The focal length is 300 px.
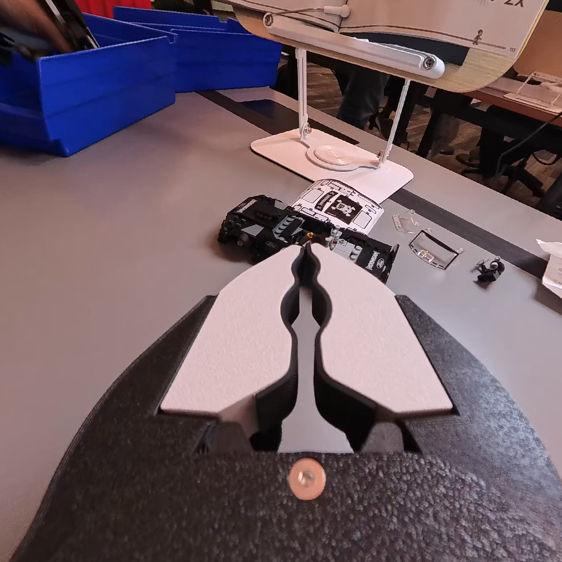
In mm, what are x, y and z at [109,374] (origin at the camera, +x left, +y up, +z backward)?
(104, -57, -201)

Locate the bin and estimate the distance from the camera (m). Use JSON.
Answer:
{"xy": [102, 93], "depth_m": 0.389}

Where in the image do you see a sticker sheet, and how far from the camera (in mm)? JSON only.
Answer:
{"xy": [340, 206], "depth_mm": 348}

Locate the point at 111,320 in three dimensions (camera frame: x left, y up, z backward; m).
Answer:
(0.119, -0.027, -0.228)

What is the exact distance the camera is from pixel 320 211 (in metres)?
0.341

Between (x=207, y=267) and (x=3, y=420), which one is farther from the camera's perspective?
(x=207, y=267)

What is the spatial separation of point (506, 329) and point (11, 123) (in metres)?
0.541

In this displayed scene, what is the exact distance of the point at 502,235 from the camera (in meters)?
0.369

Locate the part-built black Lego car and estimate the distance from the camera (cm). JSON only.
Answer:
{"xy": [258, 222], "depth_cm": 28.0}

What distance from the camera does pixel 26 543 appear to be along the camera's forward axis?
5.1cm

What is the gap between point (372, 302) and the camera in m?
0.092

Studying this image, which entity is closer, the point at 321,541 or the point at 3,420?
the point at 321,541

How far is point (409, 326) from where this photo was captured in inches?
3.26

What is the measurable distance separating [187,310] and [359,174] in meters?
0.326

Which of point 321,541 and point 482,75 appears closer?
point 321,541

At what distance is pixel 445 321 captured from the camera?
0.843 ft

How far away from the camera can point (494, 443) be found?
0.056 meters

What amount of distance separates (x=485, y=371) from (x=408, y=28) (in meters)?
0.319

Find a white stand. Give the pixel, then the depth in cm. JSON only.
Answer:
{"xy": [337, 156], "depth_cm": 45.6}

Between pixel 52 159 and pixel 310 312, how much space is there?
0.354 m

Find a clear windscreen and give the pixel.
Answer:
(434, 246)

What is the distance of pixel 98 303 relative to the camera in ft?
0.777
